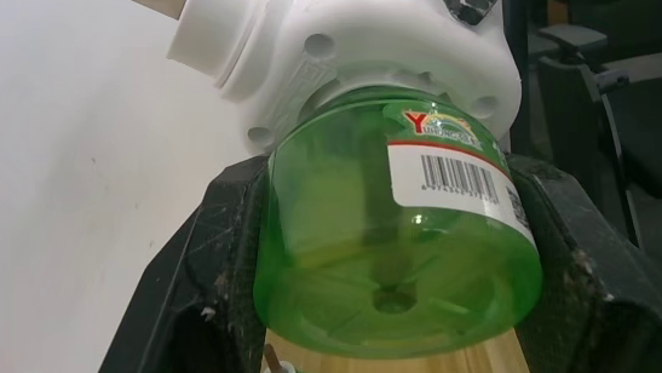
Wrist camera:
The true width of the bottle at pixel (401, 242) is 39mm.
